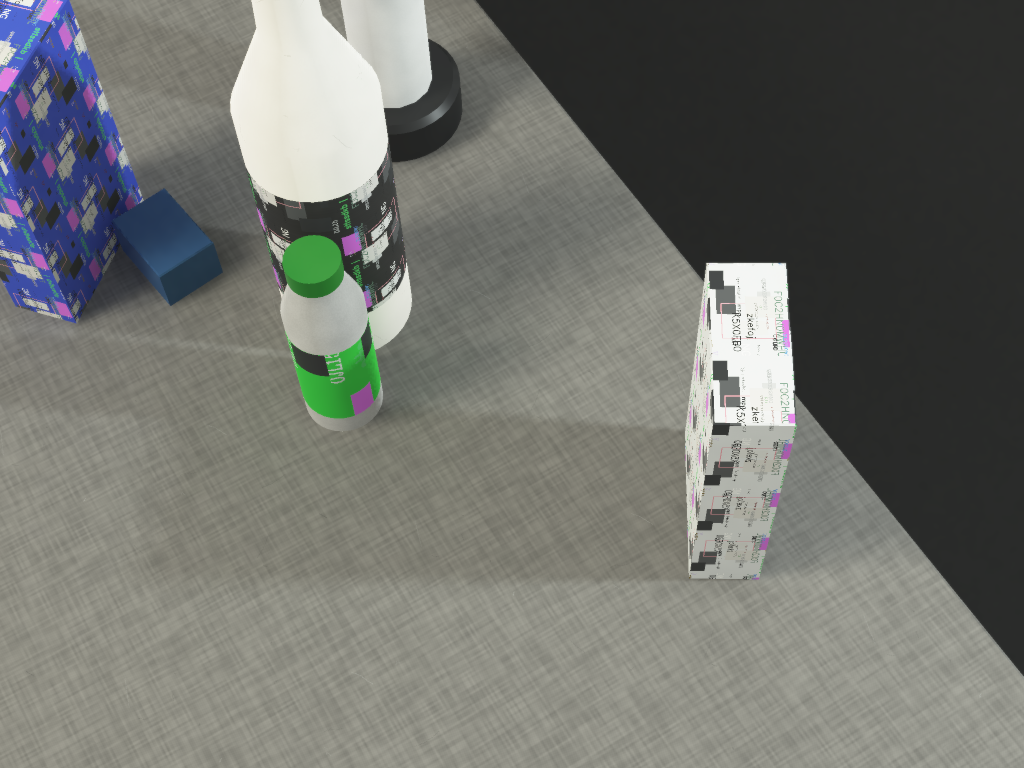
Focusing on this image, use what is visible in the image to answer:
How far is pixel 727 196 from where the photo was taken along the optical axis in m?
1.953

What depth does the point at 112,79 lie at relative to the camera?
3.515ft

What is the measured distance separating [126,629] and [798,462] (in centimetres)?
38.0

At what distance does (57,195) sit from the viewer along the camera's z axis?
0.909 metres

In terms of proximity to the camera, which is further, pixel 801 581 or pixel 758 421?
pixel 801 581

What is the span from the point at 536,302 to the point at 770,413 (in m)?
0.268

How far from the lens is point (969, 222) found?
192.3cm

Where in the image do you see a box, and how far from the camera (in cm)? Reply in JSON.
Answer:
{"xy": [738, 418], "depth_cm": 73.1}

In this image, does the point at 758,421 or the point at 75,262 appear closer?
the point at 758,421

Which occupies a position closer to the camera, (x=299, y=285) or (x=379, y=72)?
(x=299, y=285)

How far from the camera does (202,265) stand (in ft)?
3.183

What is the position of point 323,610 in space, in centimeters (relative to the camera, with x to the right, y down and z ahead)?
(-10.2, 12.2, 87.4)

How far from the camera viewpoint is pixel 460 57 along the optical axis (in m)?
1.072

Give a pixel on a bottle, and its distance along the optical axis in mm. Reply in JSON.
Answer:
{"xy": [329, 336], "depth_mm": 846}

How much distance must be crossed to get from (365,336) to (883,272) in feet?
3.759

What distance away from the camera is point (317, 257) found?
2.699ft

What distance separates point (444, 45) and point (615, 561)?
0.389 meters

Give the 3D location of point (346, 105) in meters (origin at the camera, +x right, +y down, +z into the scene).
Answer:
(-0.081, -0.136, 0.790)

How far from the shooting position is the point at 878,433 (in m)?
1.782
